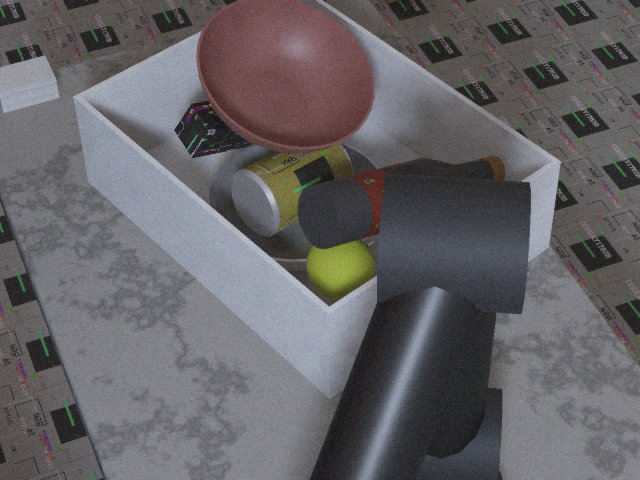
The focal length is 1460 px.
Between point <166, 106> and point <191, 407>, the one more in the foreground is point <191, 407>.
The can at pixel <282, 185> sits 1.5 m from the camera.
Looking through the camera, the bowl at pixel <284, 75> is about 1.5 m away.
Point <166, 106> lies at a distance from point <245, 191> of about 0.2 m.
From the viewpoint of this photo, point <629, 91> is 2.9 m away.
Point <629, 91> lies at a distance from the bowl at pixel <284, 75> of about 1.5 m.
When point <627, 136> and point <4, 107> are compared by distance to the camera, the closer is point <4, 107>.
